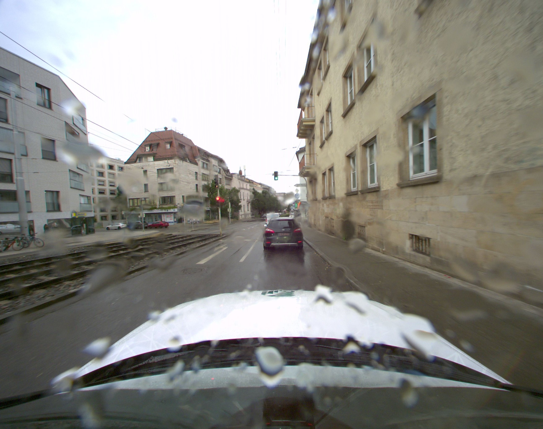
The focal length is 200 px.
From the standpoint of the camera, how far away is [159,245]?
40.8 ft

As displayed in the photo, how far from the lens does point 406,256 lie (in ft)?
18.1

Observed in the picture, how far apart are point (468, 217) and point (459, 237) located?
0.42m

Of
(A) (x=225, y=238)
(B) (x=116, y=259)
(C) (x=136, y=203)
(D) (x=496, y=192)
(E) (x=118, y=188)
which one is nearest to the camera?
(D) (x=496, y=192)

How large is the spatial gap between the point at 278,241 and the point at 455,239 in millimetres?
5631

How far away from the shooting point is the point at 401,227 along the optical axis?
5.69 metres

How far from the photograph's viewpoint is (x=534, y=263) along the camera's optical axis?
276cm

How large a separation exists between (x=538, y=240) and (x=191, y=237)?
19966mm

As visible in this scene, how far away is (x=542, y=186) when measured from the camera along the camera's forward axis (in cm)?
264

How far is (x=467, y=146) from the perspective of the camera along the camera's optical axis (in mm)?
3635

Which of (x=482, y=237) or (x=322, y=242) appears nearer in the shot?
(x=482, y=237)

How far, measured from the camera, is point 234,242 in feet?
39.4

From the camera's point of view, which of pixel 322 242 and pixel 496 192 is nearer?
pixel 496 192

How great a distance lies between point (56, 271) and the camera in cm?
671

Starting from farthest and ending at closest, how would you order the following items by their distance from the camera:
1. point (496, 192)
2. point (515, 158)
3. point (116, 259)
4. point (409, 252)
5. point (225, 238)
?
point (225, 238) > point (116, 259) > point (409, 252) > point (496, 192) > point (515, 158)

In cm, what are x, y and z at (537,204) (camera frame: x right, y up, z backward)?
(348, 12, -270)

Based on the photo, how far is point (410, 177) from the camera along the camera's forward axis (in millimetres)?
5568

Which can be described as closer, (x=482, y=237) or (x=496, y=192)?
(x=496, y=192)

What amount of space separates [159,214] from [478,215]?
56212mm

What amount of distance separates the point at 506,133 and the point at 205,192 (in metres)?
56.9

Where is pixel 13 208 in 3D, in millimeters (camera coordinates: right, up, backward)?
(-25586, 474, -19843)

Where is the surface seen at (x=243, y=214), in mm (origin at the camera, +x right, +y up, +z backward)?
(-11694, -515, -73957)

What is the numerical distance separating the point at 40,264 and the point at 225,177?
196ft
